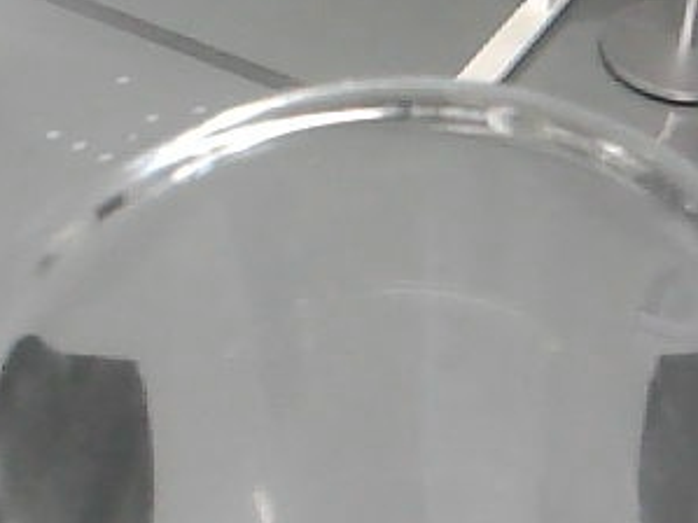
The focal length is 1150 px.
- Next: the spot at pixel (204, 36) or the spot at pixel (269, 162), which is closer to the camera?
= spot at pixel (269, 162)
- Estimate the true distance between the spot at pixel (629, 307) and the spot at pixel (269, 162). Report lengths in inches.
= 1.5
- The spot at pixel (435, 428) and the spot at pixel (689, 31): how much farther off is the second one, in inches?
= 65.4
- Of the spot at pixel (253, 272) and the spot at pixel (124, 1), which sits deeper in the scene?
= spot at pixel (124, 1)
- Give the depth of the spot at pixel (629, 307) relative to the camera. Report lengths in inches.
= 4.3
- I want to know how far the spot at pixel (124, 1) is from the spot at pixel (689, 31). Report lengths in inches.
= 38.3
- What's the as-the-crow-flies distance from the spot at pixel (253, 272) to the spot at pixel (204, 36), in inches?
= 73.7
